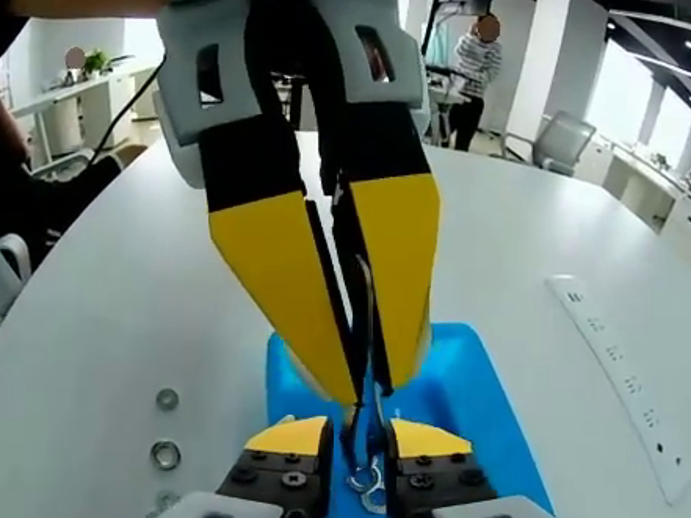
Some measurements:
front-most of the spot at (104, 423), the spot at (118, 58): spot at (104, 423)
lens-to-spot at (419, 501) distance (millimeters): 60
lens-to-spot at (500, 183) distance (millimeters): 565
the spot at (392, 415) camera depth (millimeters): 189
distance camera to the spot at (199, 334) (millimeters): 223
